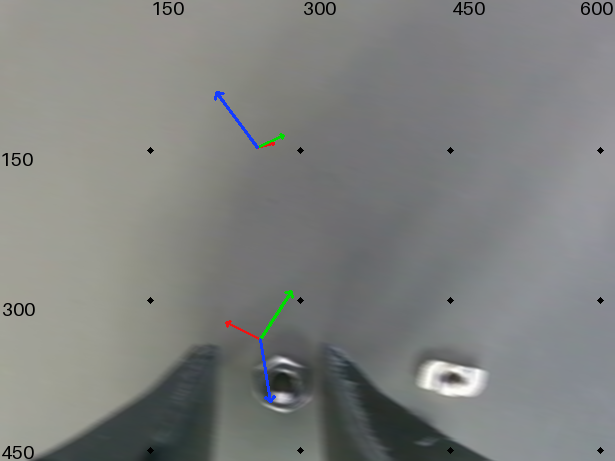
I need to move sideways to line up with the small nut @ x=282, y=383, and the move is 0.5 cm right.
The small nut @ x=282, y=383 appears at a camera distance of 15.2 cm.
